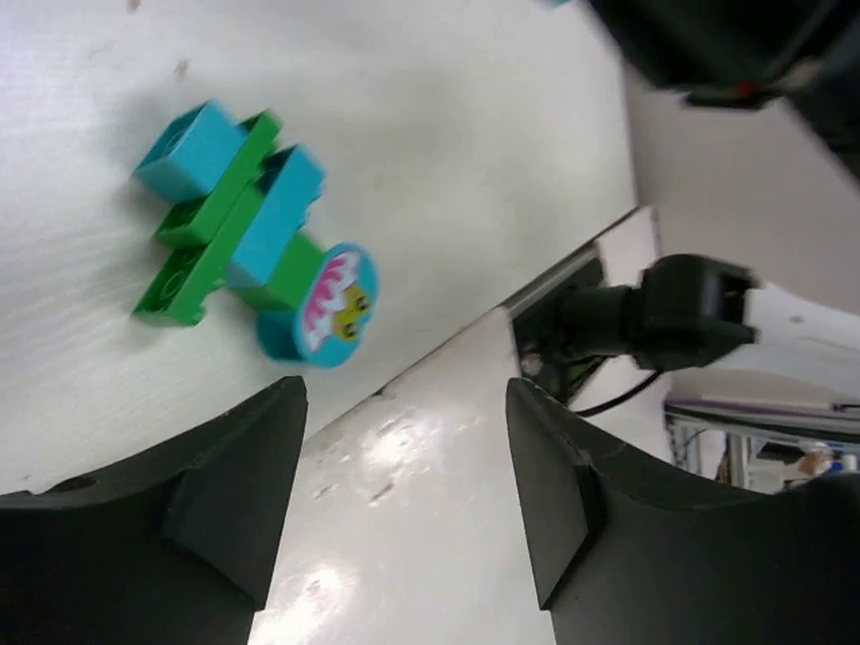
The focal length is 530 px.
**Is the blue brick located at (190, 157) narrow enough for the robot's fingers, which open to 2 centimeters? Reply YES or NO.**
NO

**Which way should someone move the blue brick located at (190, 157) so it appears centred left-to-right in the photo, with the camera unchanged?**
right

